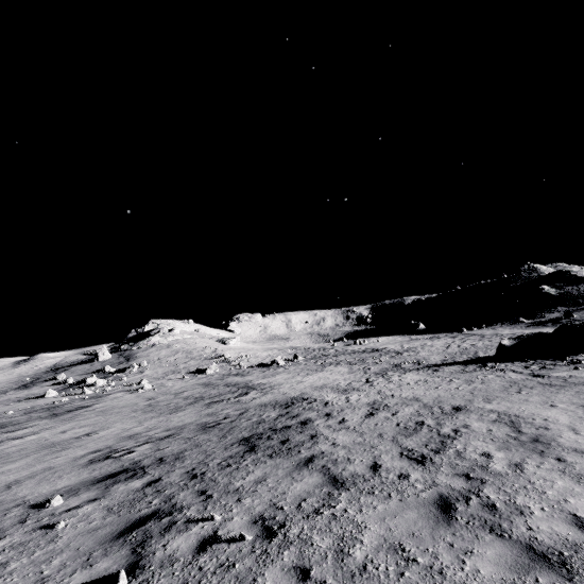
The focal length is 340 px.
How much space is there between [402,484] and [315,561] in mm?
2848

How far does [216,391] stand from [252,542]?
25.5 metres

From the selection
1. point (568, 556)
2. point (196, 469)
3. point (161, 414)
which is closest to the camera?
point (568, 556)

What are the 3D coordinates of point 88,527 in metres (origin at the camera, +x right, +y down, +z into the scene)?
(-4.08, 4.77, 7.11)

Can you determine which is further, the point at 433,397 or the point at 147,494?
the point at 433,397

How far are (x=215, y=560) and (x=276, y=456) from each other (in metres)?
4.82

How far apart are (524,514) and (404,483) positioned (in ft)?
7.36

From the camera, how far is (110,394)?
3963 centimetres

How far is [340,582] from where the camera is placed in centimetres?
441

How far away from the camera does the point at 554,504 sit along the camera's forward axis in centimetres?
544

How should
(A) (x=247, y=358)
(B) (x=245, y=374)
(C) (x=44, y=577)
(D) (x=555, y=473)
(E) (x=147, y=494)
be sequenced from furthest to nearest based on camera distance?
(A) (x=247, y=358), (B) (x=245, y=374), (E) (x=147, y=494), (D) (x=555, y=473), (C) (x=44, y=577)

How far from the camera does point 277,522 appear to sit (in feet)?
20.3

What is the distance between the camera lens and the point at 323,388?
77.7ft

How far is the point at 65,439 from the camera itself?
55.6 feet

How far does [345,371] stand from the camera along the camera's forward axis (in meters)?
34.4

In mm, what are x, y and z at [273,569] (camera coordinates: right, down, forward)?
(-250, 3937, 4883)

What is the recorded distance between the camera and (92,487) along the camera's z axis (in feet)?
31.1

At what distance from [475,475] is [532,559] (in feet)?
9.13

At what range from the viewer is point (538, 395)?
1320cm

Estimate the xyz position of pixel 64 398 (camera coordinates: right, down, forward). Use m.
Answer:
(-25.17, 11.98, 38.97)

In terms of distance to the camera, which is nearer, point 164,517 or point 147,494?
point 164,517

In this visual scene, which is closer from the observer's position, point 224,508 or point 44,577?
point 44,577

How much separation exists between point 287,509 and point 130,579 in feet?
8.96
